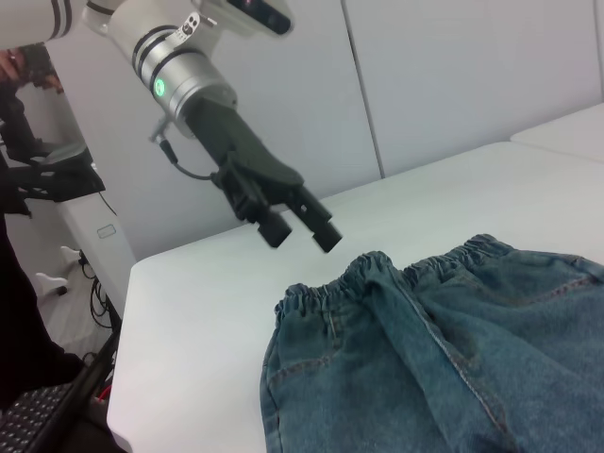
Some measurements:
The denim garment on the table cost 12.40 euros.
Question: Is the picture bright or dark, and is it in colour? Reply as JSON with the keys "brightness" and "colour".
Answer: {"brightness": "bright", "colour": true}

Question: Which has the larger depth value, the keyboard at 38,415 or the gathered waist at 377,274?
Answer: the keyboard

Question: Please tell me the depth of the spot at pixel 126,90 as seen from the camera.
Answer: 75.5 centimeters

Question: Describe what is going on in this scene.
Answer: A robot arm with a dark two-fingered gripper hangs over a white table. A blue denim garment with a gathered waist lies on the table, and a pale panelled wall stands behind it. Dark equipment and some cables can be seen off to the left.

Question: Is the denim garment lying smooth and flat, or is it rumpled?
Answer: It is rumpled, with raised folds in the fabric.

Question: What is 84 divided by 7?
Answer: 84 divided by 7 is 12.

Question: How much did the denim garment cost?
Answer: The denim garment cost 12.40 euros.

